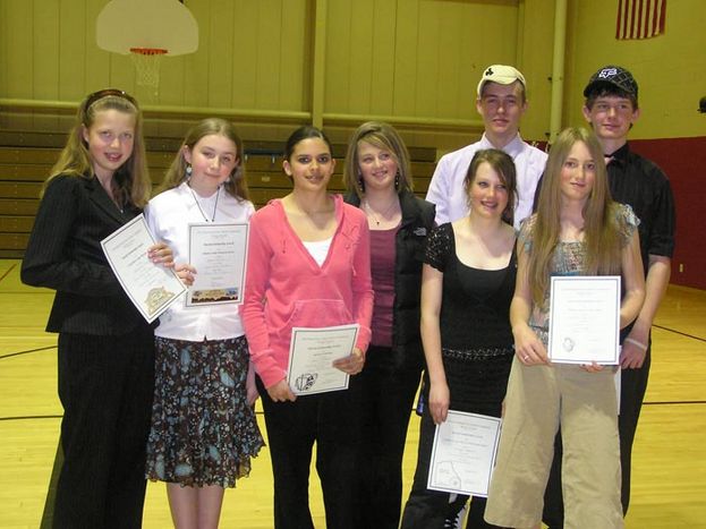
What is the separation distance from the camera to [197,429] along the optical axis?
2842 mm

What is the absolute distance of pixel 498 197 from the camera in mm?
2885

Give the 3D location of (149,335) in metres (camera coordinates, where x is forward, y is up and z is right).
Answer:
(2.81, -0.25, -0.73)

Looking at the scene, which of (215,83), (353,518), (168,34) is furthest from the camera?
(215,83)

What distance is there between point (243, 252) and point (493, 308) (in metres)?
0.93

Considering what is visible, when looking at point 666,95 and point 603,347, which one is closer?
point 603,347

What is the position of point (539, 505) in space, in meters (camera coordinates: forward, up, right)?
(2.72, -0.83, 0.64)

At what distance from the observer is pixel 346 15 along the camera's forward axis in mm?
14156

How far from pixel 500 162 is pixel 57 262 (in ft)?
5.21

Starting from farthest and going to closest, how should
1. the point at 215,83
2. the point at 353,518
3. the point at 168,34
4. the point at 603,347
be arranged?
the point at 215,83, the point at 168,34, the point at 353,518, the point at 603,347

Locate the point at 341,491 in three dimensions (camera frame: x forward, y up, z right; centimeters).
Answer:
(291, -84, -4)

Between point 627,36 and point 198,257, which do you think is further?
point 627,36

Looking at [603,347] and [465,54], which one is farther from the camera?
[465,54]

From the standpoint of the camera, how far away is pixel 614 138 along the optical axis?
317cm

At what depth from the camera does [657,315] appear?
31.4 ft

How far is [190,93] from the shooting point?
13.8 m

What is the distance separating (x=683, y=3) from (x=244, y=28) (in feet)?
23.4

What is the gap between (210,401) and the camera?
2844 mm

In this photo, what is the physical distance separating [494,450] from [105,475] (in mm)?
1395

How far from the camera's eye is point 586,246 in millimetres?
2693

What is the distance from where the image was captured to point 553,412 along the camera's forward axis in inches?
104

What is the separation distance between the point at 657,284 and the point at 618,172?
473 millimetres

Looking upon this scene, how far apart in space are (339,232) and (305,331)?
0.41m
